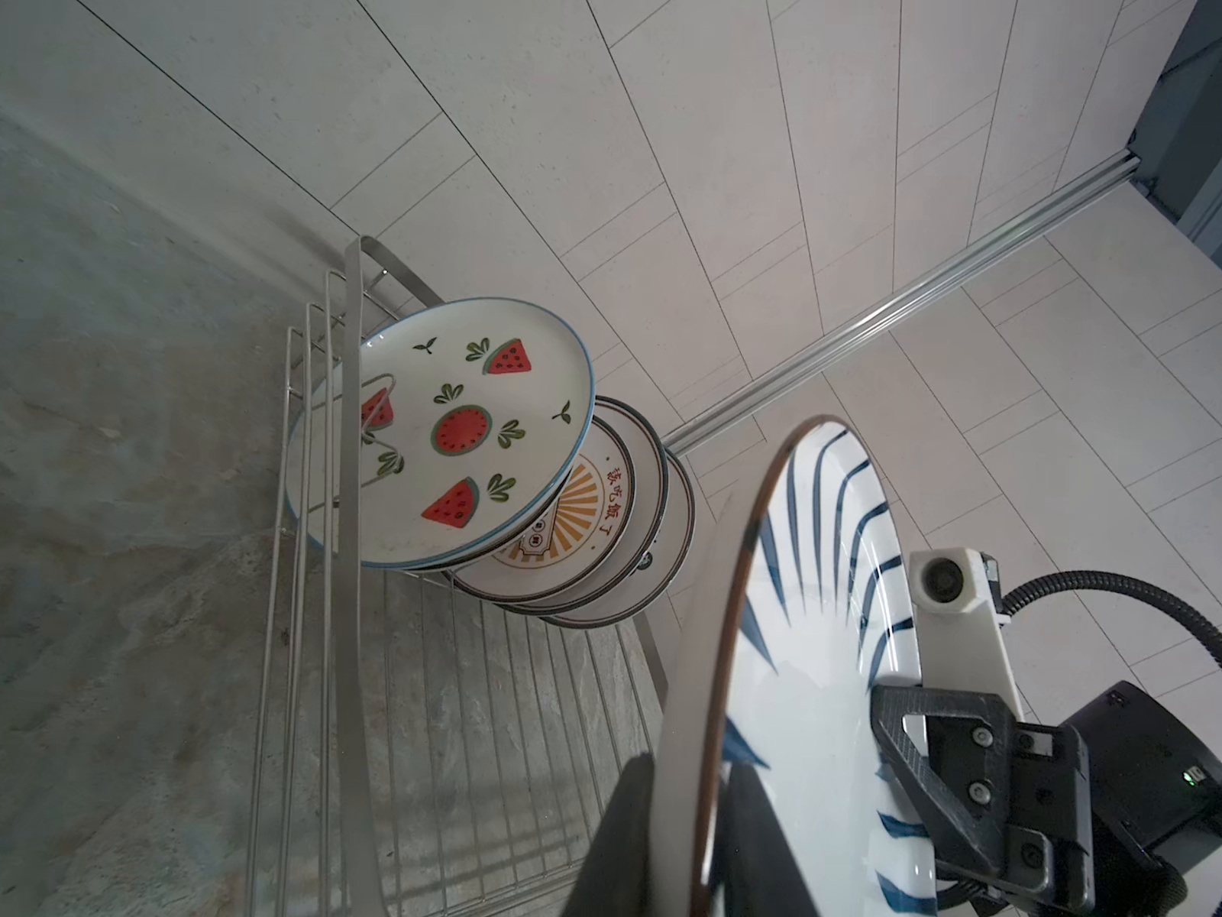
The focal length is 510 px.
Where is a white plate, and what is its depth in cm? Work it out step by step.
Location: (567, 542)
Endpoints: (496, 600), (628, 456)
Size in the image = √((628 − 496)² + (600 − 456)²) = 195 px
Actual size ≈ 15.4 cm
Depth = focal length × actual size / size in the image = 510 × 15.4 / 195 = 40.3 cm
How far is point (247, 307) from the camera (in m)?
0.39
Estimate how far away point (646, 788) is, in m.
0.08
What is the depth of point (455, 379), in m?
0.37
